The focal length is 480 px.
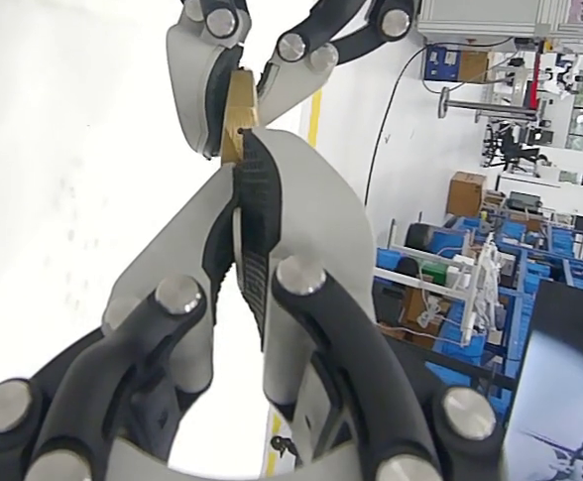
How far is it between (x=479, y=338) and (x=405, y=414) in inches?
137.03

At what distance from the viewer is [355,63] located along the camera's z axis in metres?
2.669

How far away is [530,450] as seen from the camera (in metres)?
2.301

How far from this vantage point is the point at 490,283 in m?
3.364

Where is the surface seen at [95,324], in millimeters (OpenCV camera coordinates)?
(-145, 65, 350)

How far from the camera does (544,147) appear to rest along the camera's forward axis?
6629 millimetres

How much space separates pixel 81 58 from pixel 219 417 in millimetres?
436

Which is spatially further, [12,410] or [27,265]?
[27,265]

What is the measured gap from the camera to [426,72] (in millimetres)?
3882

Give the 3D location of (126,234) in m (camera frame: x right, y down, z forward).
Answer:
(-0.124, -0.003, 0.351)

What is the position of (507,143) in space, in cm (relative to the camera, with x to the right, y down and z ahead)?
(297.4, -133.7, 678.5)

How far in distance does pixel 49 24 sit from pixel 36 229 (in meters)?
0.128

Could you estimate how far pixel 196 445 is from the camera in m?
0.539

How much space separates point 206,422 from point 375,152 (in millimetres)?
3018

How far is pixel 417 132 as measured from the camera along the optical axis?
14.023ft

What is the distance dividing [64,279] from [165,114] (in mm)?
144

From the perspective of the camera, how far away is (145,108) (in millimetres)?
332

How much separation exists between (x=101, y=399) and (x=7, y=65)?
0.238 metres

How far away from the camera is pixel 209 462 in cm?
57.5
